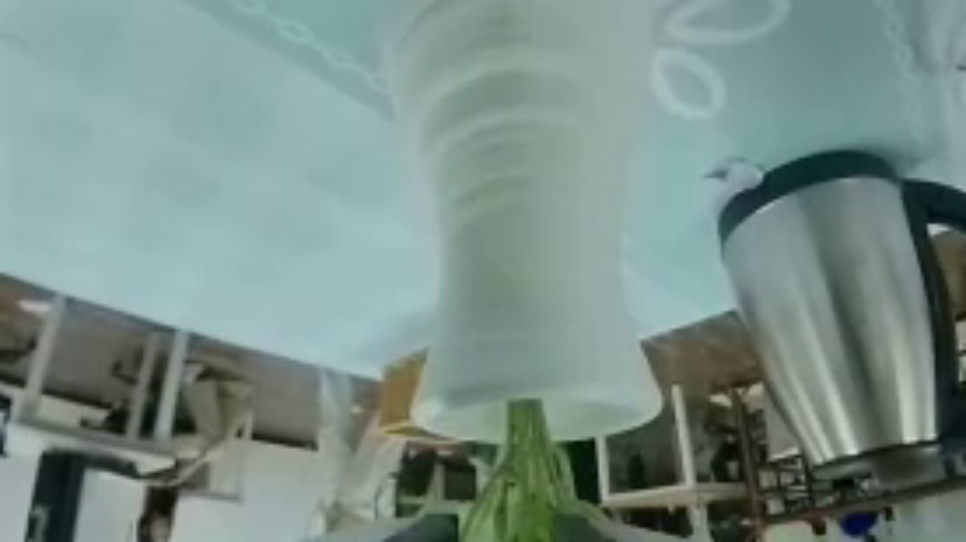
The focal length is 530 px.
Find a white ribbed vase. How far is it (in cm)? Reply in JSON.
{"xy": [526, 148], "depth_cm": 13.0}
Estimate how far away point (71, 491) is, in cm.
136.8
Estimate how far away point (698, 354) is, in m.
2.77
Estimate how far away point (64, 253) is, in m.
0.42
